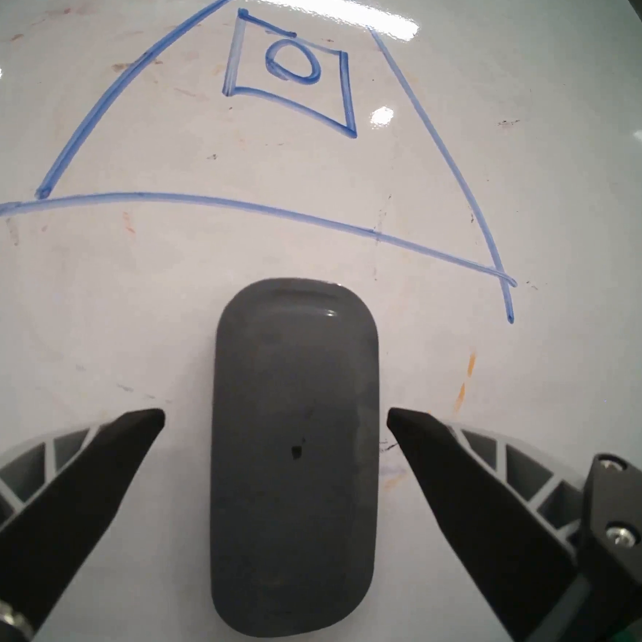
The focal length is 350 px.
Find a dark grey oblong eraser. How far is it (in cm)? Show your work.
Pixel: (297, 368)
Opposite edges: (211, 455), (377, 460)
Size in the image = sqrt((377 - 211)^2 + (460 - 455)^2) = 166 px
True size ≈ 5.7 cm
Depth = focal length * true size / size in the image = 350 * 5.7 / 166 = 12.0 cm
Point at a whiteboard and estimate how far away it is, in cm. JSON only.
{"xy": [501, 180], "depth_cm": 17.9}
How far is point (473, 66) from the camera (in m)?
0.185
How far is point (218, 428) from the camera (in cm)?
11.1
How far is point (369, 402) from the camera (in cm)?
12.1
